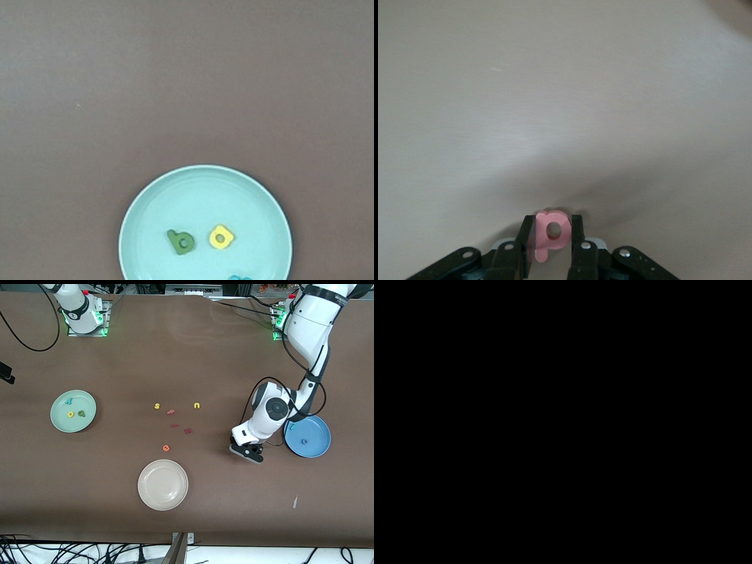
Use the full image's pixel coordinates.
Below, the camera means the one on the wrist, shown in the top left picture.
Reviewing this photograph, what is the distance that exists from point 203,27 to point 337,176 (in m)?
0.226

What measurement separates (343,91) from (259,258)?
0.703 ft

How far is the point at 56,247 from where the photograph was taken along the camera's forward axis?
581 mm

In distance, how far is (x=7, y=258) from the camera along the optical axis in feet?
1.931

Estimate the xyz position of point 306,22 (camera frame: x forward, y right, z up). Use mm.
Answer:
(540, 132, 128)

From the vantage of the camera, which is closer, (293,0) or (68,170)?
(293,0)

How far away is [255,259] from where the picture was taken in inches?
21.68

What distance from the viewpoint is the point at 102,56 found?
0.565 metres

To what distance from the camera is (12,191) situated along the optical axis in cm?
58.3

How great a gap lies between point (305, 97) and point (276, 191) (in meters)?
0.112

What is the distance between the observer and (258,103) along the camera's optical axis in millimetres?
549

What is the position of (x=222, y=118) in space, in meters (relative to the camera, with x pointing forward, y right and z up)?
(0.554, 0.041, 0.023)

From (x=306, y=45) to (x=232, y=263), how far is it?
0.862 ft

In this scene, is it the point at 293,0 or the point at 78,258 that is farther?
the point at 78,258

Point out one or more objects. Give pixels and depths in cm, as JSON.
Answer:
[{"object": "green plate", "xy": [205, 251], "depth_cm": 55.7}]

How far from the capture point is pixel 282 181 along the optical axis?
0.550 meters

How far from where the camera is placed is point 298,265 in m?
0.552
